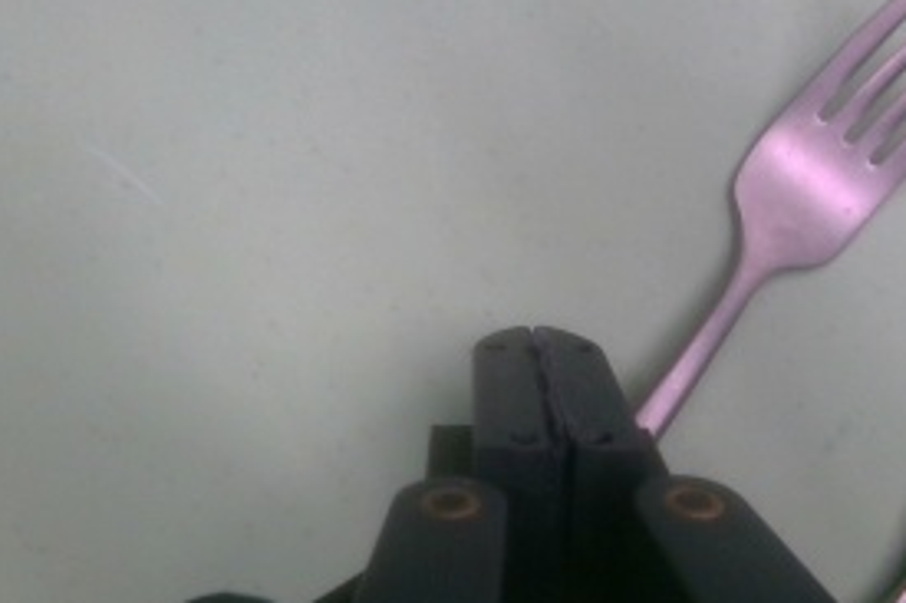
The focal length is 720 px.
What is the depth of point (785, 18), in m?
0.13
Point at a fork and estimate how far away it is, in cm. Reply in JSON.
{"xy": [854, 133], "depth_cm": 12.6}
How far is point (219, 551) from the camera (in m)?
0.11
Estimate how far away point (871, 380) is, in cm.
12.3
